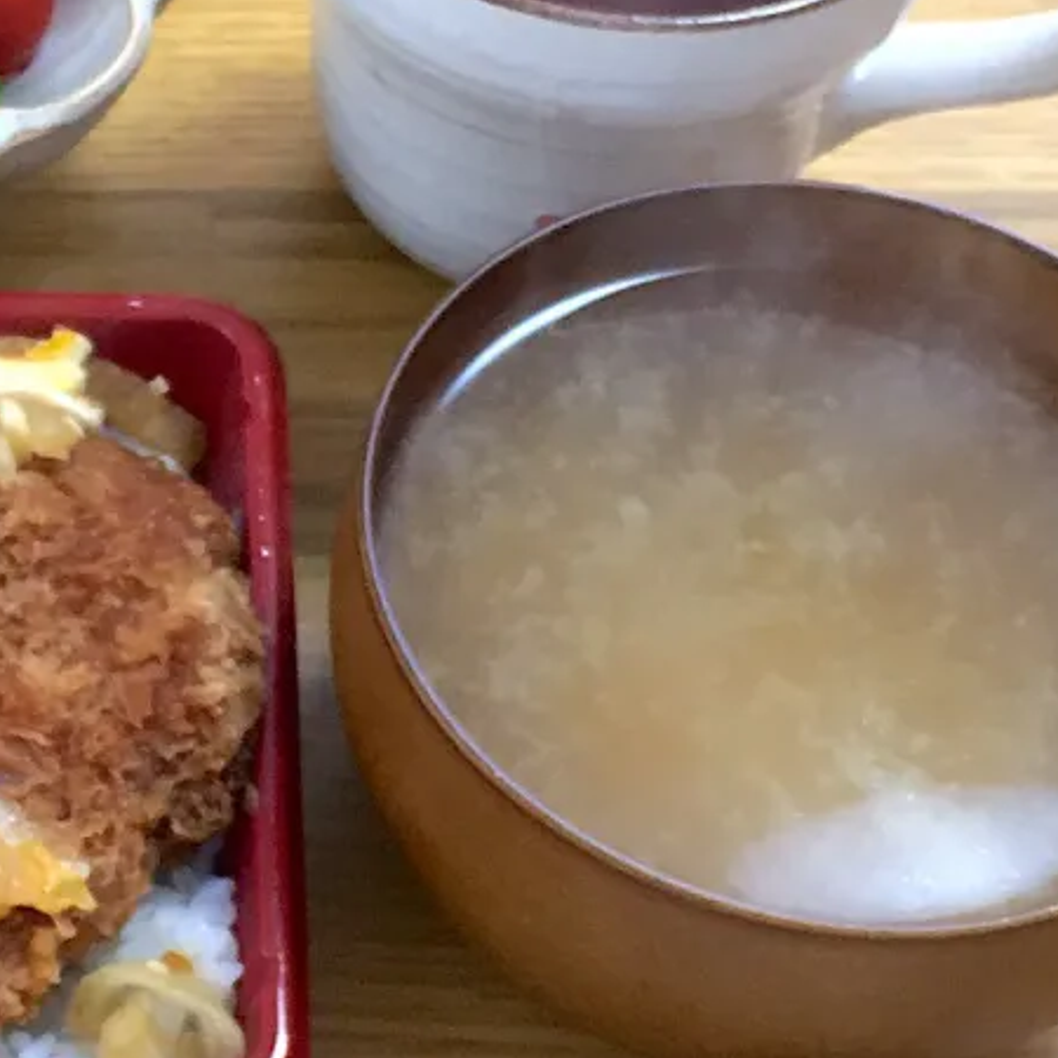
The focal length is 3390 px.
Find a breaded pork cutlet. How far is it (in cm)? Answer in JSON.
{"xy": [92, 697], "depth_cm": 42.0}
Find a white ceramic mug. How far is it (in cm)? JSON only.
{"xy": [673, 88], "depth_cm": 42.7}
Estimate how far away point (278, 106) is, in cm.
51.4
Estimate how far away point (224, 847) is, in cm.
43.4
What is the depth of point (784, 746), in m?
0.398
